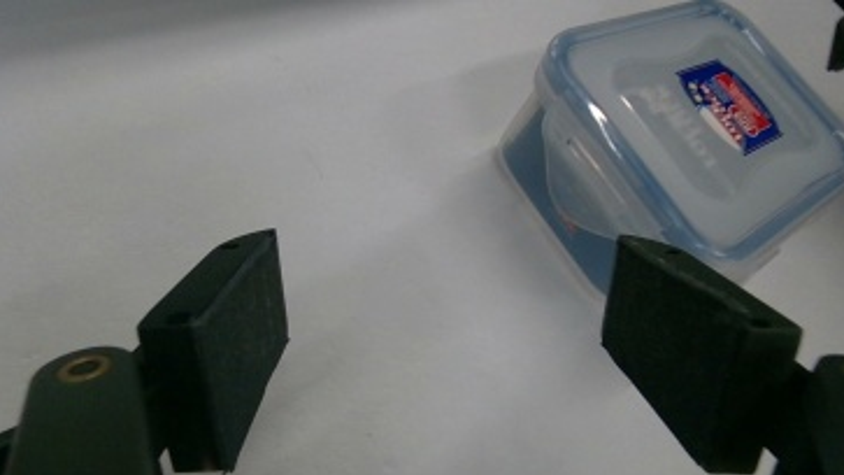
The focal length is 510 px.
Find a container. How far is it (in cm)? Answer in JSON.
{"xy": [677, 145], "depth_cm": 16.0}
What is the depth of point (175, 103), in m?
0.16
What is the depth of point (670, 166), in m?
0.16
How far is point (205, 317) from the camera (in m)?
0.07
